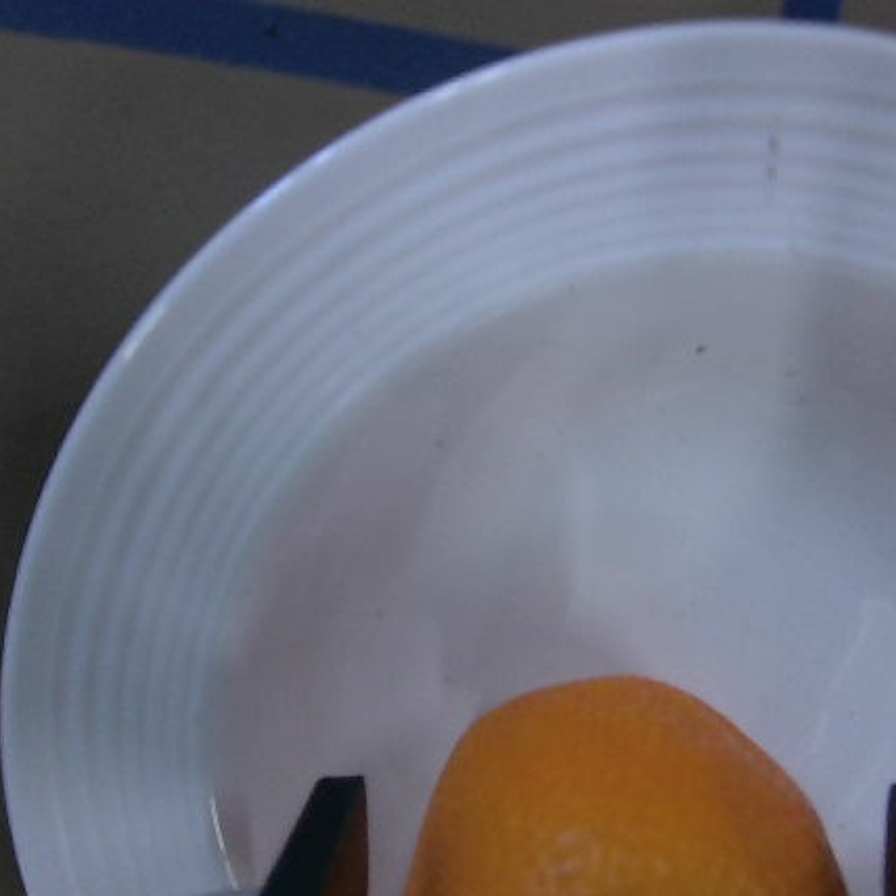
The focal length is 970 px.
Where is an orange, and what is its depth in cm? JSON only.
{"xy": [620, 853], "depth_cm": 12.5}
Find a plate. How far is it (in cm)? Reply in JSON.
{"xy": [731, 361], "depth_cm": 15.3}
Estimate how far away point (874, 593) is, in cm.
17.6
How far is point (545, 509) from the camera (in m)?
0.165
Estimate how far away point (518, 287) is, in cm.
13.8
